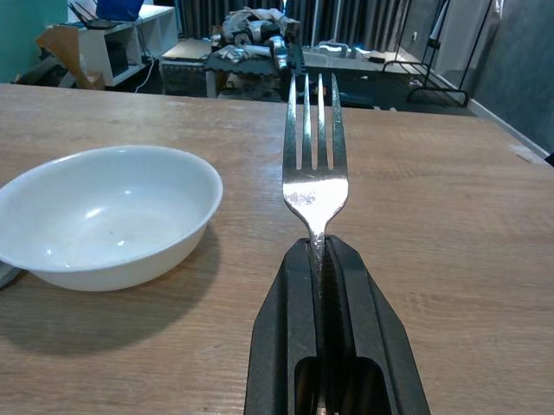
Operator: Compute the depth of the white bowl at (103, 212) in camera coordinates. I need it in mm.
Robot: 273
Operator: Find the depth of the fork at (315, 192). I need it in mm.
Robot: 124
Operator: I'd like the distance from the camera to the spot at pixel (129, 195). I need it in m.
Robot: 0.285
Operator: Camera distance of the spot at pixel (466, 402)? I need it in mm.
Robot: 178
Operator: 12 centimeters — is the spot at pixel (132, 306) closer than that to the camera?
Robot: Nope
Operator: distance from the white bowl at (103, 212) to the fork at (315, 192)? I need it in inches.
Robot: 8.3
